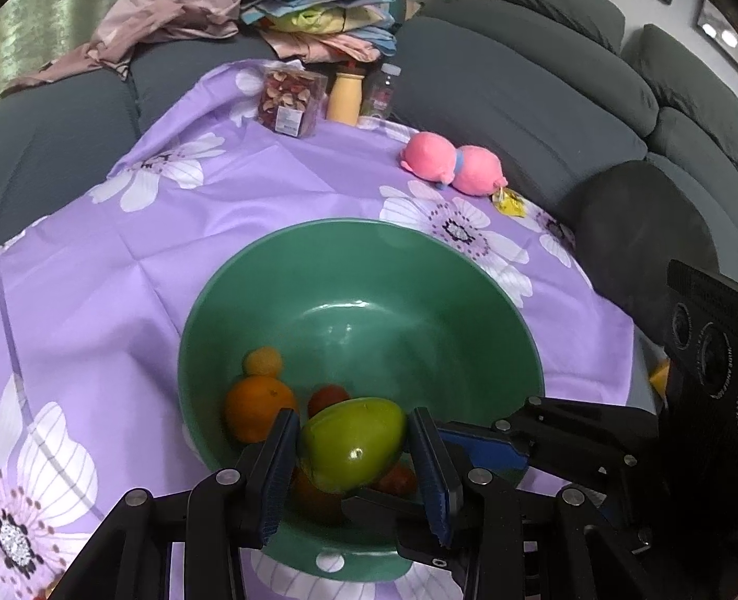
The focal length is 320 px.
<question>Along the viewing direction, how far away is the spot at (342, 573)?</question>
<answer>3.7 inches.</answer>
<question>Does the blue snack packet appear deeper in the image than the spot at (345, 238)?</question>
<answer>No blue snack packet in this image.</answer>
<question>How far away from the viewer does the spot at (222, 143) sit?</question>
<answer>16.7 inches.</answer>
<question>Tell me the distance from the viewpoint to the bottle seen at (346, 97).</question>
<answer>22.1 inches.</answer>
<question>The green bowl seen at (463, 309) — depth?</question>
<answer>9.2 inches.</answer>
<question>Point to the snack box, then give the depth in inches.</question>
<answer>(288, 103), 17.6 inches</answer>
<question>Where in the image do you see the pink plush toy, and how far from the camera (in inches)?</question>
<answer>(450, 163), 18.6 inches</answer>
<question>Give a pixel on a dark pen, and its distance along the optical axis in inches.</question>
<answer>Not in the image.</answer>
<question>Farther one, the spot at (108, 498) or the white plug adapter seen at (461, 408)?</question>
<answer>Not in frame.</answer>
